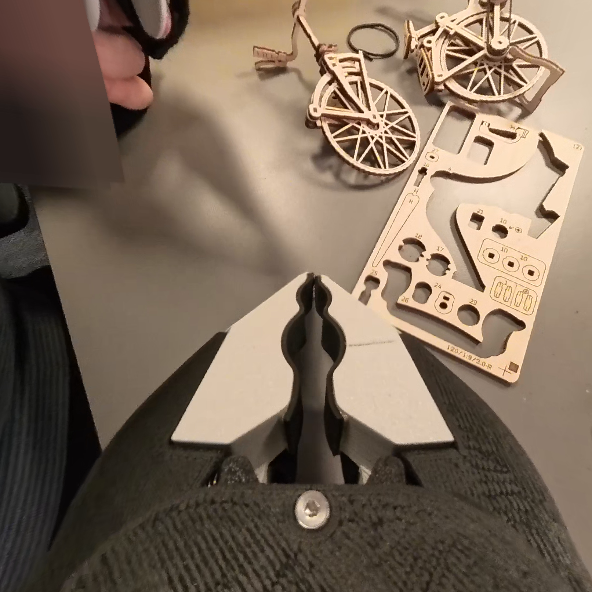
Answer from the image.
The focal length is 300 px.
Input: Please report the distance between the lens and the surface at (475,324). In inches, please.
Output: about 5.8 inches
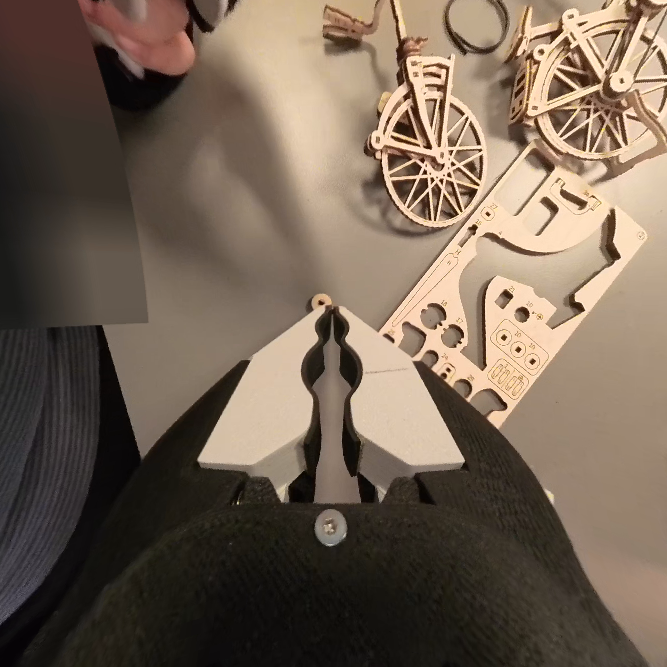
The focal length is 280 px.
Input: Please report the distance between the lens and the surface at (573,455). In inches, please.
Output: about 6.7 inches
